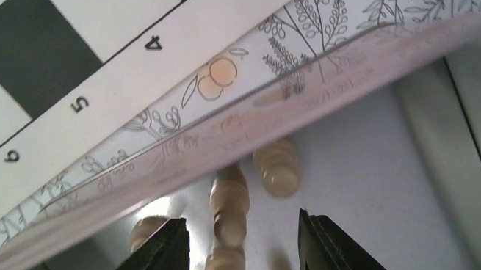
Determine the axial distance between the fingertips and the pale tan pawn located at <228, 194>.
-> 18 mm
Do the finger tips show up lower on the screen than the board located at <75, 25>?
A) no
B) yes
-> B)
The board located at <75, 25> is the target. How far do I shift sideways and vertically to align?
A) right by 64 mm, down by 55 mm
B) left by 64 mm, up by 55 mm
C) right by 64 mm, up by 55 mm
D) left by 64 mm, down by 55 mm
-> B)
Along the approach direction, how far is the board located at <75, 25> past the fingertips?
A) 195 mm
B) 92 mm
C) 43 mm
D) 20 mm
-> C)
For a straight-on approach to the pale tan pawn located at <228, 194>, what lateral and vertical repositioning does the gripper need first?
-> Left by 8 mm, up by 1 mm
